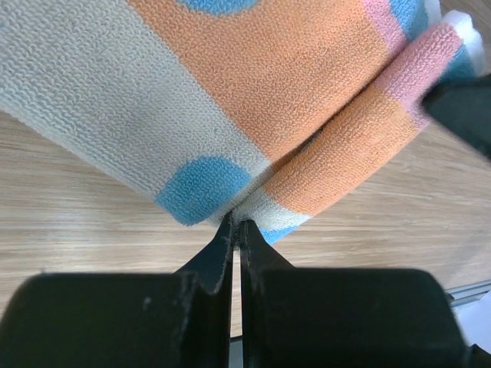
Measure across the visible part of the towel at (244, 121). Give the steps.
True size ≈ 14.4 cm
Edge pixels: (22, 121), (427, 121)
Size in pixels = 427 - 22 = 405 px
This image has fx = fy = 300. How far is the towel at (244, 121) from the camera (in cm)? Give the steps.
Depth = focal length * true size / size in pixels = 300 * 14.4 / 405 = 10.7 cm
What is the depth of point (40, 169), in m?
0.108
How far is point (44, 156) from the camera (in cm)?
10.6
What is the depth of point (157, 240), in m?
0.153
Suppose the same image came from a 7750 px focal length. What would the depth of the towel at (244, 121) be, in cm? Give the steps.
Depth = focal length * true size / size in pixels = 7750 * 14.4 / 405 = 275.6 cm
